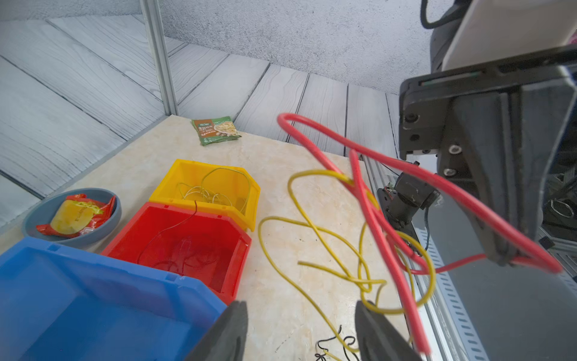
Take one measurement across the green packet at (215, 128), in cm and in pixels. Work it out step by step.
True size ~ 11.8 cm
Edges: (197, 132), (233, 125)
Size in pixels = sqrt((233 - 197)**2 + (132 - 125)**2) = 37 px
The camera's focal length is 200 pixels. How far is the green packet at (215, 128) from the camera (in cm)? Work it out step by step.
Distance from the camera = focal length * true size / size in pixels = 200 * 11.8 / 37 = 63.8 cm
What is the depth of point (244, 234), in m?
0.356
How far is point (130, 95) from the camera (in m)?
0.553
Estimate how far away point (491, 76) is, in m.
0.106
